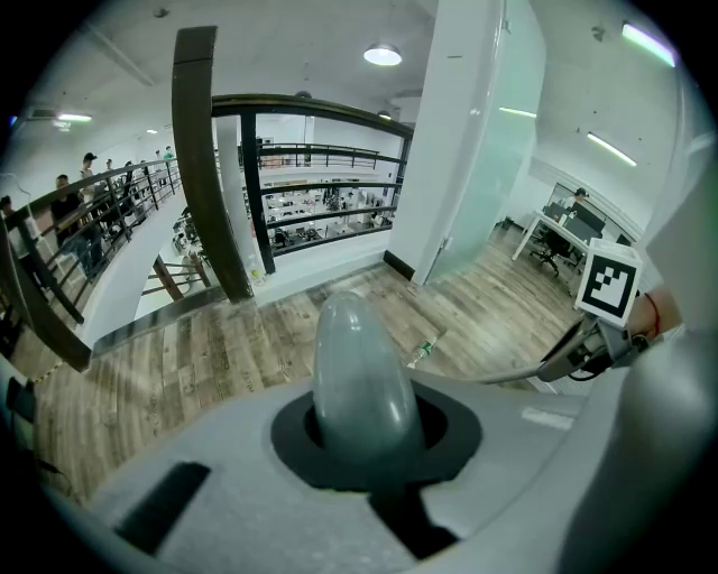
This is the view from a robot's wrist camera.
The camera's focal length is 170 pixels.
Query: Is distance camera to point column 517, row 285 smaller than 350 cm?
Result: yes
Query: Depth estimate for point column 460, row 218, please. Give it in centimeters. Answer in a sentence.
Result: The estimated depth of point column 460, row 218 from the camera is 90.7 cm.
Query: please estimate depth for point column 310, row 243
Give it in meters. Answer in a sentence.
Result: The camera sees point column 310, row 243 at a depth of 1.005 m.
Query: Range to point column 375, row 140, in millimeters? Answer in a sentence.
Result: In camera coordinates, point column 375, row 140 has a depth of 4937 mm.
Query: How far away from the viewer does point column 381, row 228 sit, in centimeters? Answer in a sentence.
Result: From the viewpoint of this photo, point column 381, row 228 is 135.7 cm away.
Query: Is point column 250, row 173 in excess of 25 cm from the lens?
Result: yes
